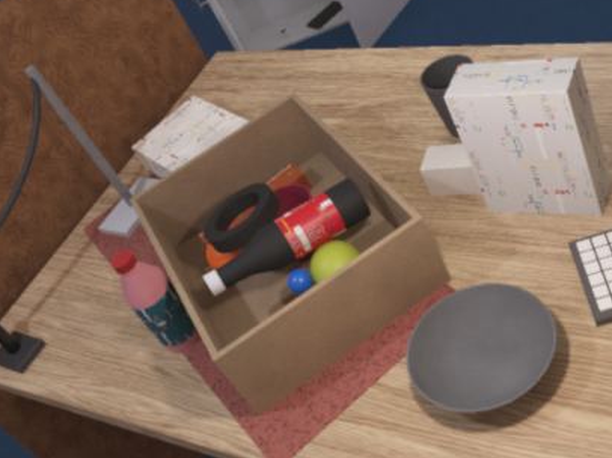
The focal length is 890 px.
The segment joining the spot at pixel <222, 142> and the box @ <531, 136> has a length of 0.50 meters.
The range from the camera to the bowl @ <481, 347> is 1.06 meters.
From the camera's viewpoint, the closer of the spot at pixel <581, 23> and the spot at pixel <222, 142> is the spot at pixel <222, 142>.
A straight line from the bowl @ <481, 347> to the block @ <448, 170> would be 0.28 meters long.
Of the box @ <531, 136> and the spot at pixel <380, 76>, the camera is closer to the box @ <531, 136>.
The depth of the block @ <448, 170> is 1.22 meters.
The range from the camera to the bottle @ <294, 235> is 1.16 meters.
